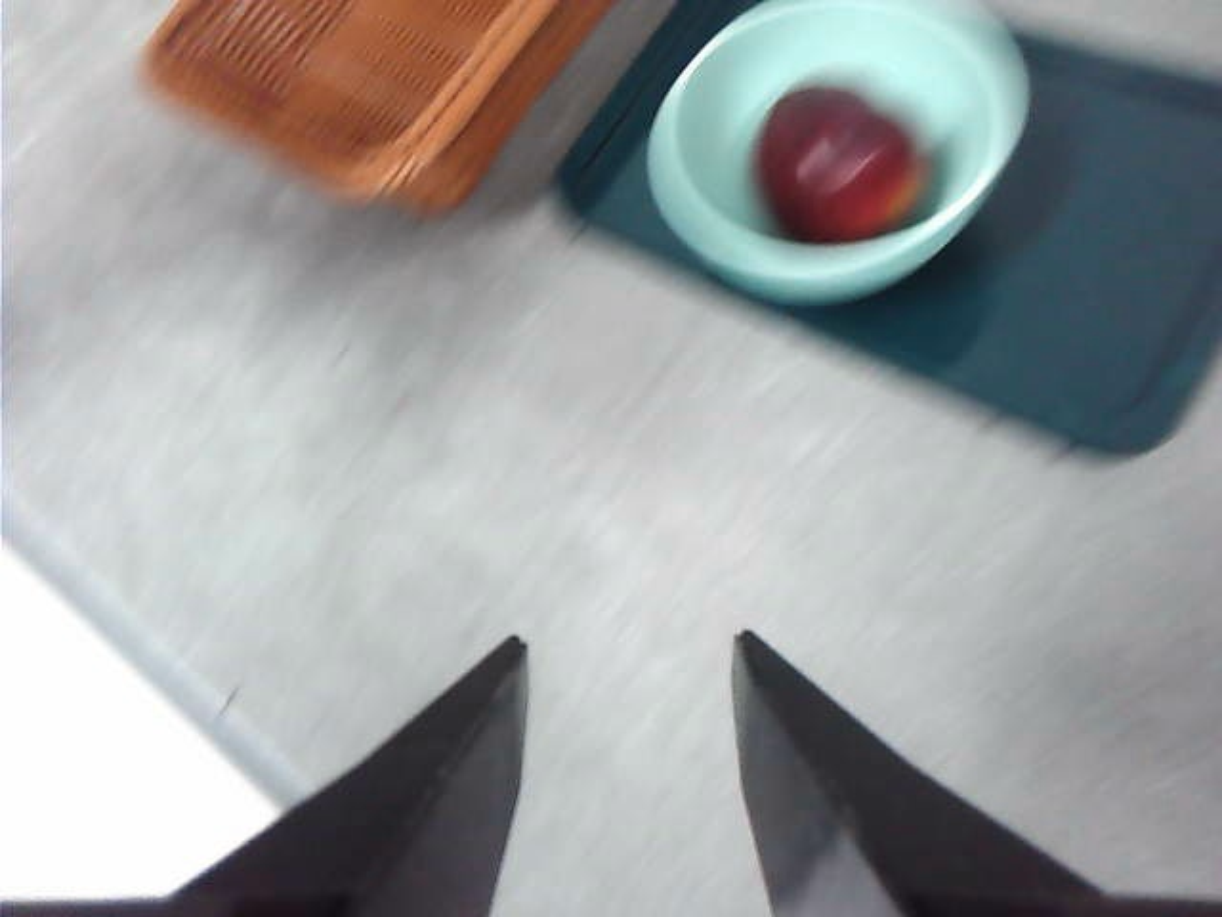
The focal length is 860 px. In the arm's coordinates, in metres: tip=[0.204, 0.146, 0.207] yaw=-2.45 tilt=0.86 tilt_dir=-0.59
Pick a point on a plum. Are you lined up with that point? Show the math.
Plum: pixel (835, 163)
Spot straight below the gripper: (800, 777)
Gap right in the image ≈ 0.036 m
Gap up in the image ≈ 0.189 m
Image right, in the arm's axes = (cos(yaw), sin(yaw)) = (cos(-2.45), sin(-2.45)) = (-0.770, -0.638)
Image up, in the arm's axes = (-sin(yaw), cos(yaw)) = (0.638, -0.770)
Move = gap right × image right + gap up × image up = 0.036 × (-0.770, -0.638) + 0.189 × (0.638, -0.770) = (0.093, -0.168) m
Goal = tip + move = (0.204, 0.146) + (0.093, -0.168) = (0.297, -0.022) m
Distance to move = √(0.093² + (-0.168)²) = 0.192 m
Lined up (within 0.02 m)? 0.192 ≥ 0.02, so no
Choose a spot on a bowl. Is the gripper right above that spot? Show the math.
Bowl: pixel (709, 163)
Spot straight below the gripper: (800, 777)
Gap right in the image ≈ -0.011 m
Gap up in the image ≈ 0.218 m
Image right, in the arm's axes = (cos(yaw), sin(yaw)) = (cos(-2.45), sin(-2.45)) = (-0.770, -0.638)
Image up, in the arm's axes = (-sin(yaw), cos(yaw)) = (0.638, -0.770)
Move = gap right × image right + gap up × image up = -0.011 × (-0.770, -0.638) + 0.218 × (0.638, -0.770) = (0.148, -0.161) m
Goal = tip + move = (0.204, 0.146) + (0.148, -0.161) = (0.352, -0.015) m
Distance to move = √(0.148² + (-0.161)²) = 0.219 m
Lined up (within 0.02 m)? 0.219 ≥ 0.02, so no
